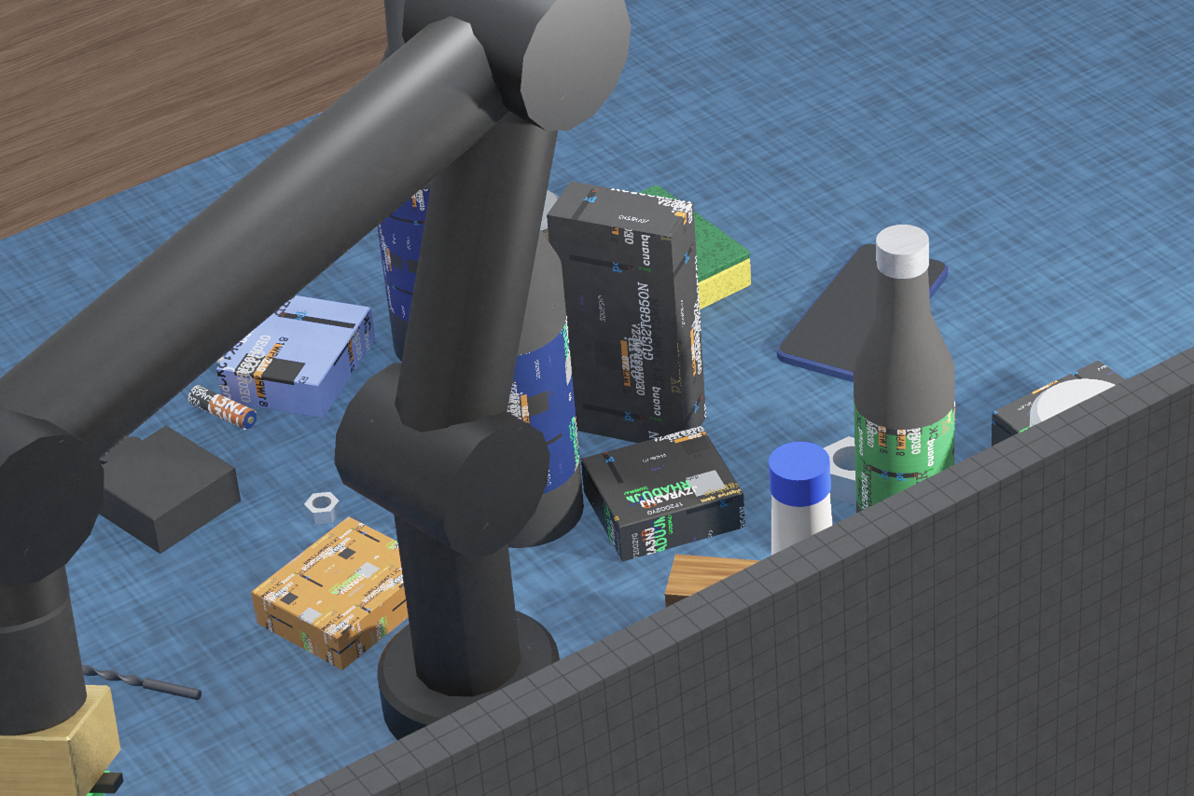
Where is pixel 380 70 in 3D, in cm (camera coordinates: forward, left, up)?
(161.9, 11.2, 16.9)

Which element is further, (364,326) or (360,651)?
(364,326)

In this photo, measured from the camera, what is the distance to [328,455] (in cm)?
205.9

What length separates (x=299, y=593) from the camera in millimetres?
1910

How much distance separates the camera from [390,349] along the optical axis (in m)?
2.146

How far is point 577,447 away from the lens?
1.967 metres

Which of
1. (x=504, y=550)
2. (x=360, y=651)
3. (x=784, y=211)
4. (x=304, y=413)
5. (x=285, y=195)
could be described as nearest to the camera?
(x=285, y=195)

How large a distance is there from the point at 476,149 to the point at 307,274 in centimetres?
11.8

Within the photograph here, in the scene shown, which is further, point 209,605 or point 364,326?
point 364,326

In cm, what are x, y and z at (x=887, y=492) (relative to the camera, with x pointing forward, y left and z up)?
(188.8, -17.4, -5.7)

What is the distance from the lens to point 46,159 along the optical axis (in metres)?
3.986

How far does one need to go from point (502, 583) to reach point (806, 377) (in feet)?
1.248

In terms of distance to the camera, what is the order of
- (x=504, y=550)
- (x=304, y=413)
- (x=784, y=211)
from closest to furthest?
(x=504, y=550)
(x=304, y=413)
(x=784, y=211)

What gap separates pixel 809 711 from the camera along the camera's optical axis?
1.306 m

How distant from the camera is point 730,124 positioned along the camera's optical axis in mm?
2338

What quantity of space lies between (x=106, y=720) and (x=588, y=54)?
0.425m

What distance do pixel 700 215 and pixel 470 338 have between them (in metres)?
0.536

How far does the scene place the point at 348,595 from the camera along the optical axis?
1.906 m

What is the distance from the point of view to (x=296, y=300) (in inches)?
84.62

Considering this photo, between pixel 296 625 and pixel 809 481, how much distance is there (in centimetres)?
47.5

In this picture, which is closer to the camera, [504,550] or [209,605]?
[504,550]

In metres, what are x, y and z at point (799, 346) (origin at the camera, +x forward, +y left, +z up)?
(2.103, -0.136, 0.035)

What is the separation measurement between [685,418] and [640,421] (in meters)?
0.031
